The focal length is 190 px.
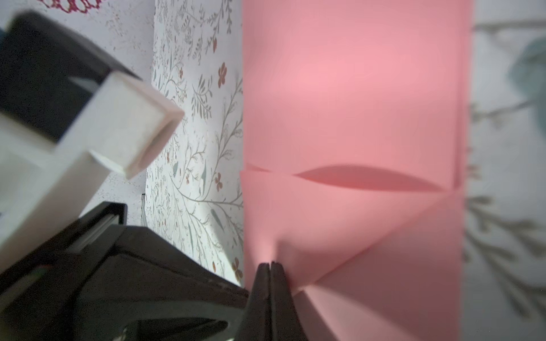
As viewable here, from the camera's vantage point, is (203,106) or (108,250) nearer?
(108,250)

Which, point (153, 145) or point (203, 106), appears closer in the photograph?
point (153, 145)

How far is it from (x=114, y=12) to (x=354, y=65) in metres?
0.589

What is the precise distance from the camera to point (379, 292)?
0.200ft

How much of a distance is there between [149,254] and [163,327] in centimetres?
4.6

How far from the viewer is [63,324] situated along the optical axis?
0.064 m

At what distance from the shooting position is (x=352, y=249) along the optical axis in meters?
0.067

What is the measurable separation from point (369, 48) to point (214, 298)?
11.9 cm

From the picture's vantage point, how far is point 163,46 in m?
0.331

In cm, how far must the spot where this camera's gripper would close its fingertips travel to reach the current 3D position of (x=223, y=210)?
6.7

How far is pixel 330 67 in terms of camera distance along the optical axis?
0.067 metres

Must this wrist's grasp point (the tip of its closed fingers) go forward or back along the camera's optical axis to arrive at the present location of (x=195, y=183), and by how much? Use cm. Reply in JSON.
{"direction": "forward", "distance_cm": 10.6}

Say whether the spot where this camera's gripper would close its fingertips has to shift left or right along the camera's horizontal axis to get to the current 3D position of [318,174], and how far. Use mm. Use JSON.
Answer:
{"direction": "right", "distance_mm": 20}

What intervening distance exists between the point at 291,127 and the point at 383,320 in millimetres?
72

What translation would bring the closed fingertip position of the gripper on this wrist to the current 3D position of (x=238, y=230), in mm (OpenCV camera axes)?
(-22, -9, 36)

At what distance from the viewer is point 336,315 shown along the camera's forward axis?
73 mm

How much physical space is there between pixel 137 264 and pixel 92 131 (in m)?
0.059

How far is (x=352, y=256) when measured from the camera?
0.067 m

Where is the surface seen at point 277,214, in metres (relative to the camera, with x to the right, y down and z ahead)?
(0.003, 0.023, 0.097)

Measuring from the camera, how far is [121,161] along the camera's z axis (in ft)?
0.212

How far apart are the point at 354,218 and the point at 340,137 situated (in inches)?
1.06

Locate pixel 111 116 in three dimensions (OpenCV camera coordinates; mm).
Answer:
(-52, -15, 62)

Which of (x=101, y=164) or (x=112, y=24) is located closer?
(x=101, y=164)

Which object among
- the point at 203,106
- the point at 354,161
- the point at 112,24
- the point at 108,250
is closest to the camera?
the point at 354,161

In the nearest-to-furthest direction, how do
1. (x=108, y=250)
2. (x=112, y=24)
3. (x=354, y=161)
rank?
(x=354, y=161) → (x=108, y=250) → (x=112, y=24)

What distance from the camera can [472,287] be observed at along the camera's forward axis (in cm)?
4.5

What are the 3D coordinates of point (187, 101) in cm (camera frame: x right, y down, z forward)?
(-9.8, -7.0, 22.2)
